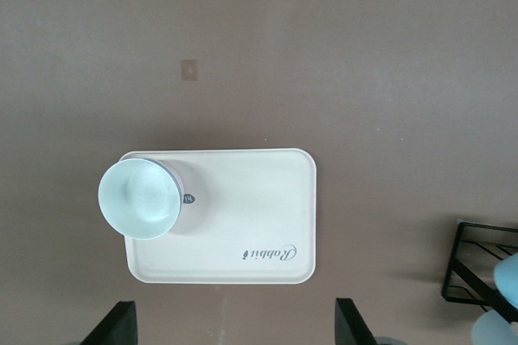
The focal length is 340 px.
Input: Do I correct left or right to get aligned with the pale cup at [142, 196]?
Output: left
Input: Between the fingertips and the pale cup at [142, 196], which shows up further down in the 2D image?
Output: the fingertips
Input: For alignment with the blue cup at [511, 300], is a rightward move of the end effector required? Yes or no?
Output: yes
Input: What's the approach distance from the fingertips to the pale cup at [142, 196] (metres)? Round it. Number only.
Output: 0.35
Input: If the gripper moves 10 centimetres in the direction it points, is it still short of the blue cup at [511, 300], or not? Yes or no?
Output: yes
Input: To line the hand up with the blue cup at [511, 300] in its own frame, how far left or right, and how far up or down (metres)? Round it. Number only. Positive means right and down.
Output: 0.31, 0.10
